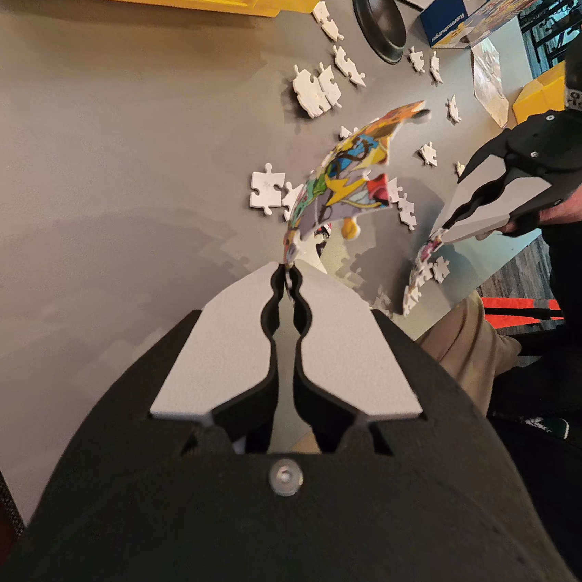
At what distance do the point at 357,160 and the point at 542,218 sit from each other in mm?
292

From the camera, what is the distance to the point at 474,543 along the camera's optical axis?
4.3 cm

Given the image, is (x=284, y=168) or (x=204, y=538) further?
(x=284, y=168)

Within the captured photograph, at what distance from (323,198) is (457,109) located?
1.597ft

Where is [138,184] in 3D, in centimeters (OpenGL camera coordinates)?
(-8.5, 6.0, -15.2)

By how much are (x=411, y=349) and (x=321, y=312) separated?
1.16 inches

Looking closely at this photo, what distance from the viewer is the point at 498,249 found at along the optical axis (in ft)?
1.516

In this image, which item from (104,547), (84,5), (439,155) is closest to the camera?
(104,547)

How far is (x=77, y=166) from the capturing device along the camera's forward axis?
13.6 centimetres

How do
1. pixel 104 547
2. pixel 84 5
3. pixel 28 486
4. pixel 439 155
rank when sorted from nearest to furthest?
pixel 104 547 < pixel 28 486 < pixel 84 5 < pixel 439 155

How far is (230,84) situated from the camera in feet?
0.635

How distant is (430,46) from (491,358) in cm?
46.3

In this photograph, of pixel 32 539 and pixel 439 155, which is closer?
pixel 32 539

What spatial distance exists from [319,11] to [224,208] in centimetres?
23.5

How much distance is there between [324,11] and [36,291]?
33.8 centimetres

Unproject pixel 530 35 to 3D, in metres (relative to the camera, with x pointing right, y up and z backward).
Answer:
(3.000, 3.216, -3.429)

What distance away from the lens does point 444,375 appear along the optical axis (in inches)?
2.87

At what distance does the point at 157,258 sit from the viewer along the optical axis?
0.153m

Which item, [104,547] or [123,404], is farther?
[123,404]

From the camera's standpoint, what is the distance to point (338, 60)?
263mm

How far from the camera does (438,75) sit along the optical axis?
0.396 meters

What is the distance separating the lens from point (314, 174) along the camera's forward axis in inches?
4.29

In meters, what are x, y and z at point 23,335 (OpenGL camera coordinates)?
(-0.117, -0.019, -0.119)
